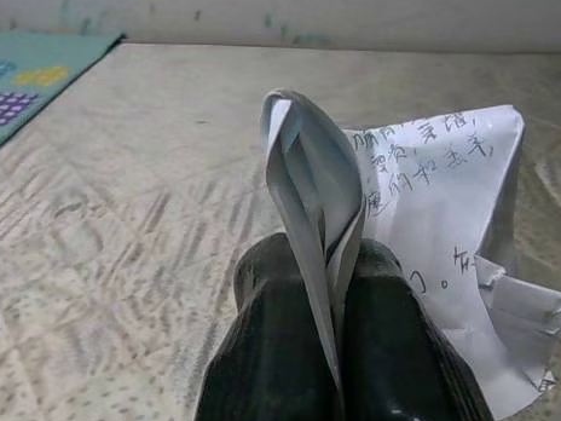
* **the crumpled white paper located at (438, 191) depth estimate:** 11.5 cm
* **farther target (pixel (370, 151), pixel (312, 284)):** pixel (370, 151)
* **pixel (247, 283) distance to camera:** 7.0 cm
* **camera range to pixel (80, 376):** 48.1 cm
* **range offset pixel (175, 315) behind pixel (514, 168):** 43.0 cm
* **pixel (219, 183) distance from lens:** 75.2 cm
